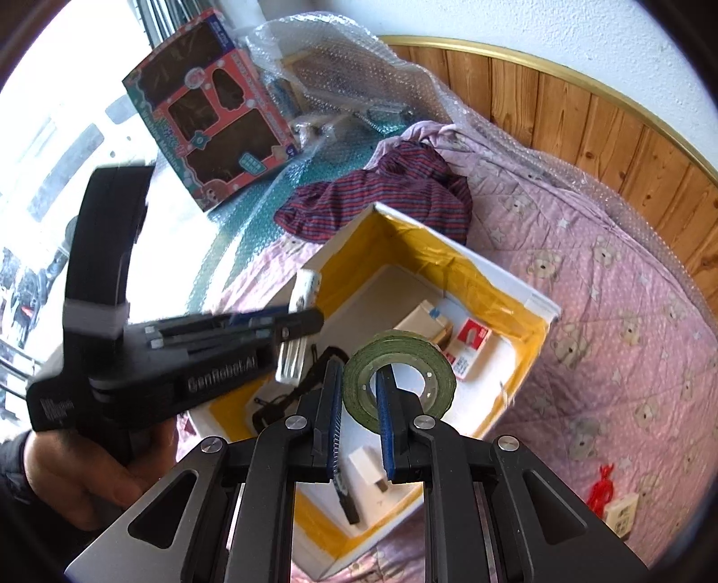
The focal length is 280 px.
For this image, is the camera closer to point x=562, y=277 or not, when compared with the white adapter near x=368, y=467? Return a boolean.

False

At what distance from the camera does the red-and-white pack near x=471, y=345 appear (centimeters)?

29.5 centimeters.

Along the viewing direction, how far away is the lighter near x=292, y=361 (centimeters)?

18.4 centimeters.

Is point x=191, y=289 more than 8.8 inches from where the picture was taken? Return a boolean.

True

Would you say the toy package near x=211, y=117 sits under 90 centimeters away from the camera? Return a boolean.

True

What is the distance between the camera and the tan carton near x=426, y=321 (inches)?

11.5 inches.

